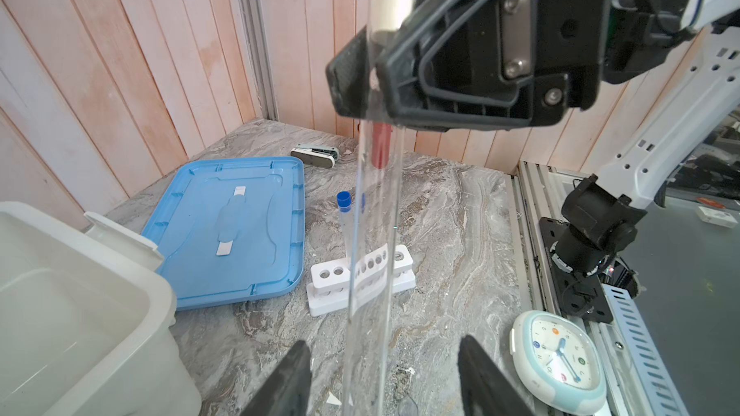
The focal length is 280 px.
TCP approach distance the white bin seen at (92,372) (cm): 3.9
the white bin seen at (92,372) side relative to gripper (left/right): left
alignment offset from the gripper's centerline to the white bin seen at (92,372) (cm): 16.7 to the left, then 6.9 down
